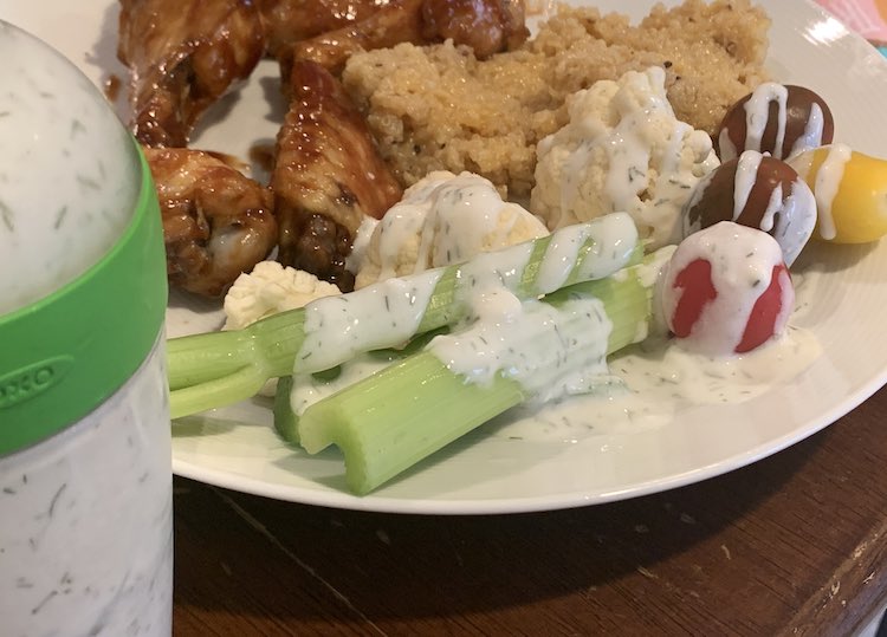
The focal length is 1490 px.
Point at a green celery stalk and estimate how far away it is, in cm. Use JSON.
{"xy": [284, 332], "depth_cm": 29.8}
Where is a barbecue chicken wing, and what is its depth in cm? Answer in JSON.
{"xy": [325, 176], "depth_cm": 36.5}
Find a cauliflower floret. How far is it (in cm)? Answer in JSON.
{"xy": [441, 227], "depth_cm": 34.2}
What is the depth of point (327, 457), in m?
0.297
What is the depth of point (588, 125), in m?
0.371
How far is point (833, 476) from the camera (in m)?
0.330
